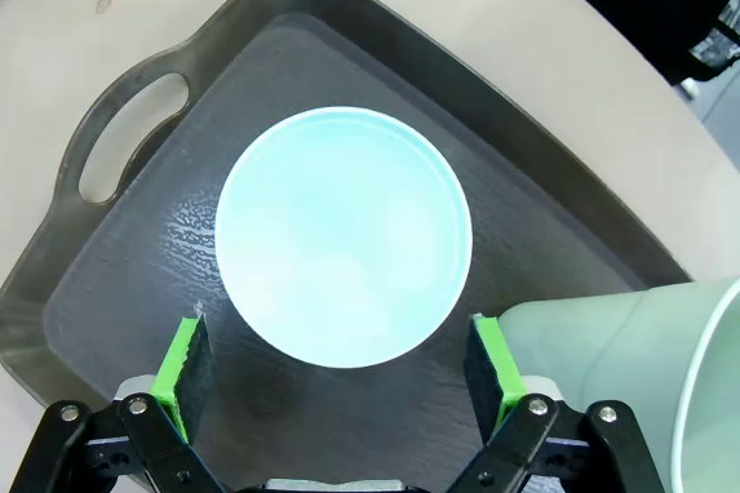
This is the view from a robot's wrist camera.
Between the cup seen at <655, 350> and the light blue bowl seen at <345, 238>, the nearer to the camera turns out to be the cup.
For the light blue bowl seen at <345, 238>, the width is 0.110 meters.
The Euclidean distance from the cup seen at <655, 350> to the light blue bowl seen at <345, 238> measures 0.130 meters.
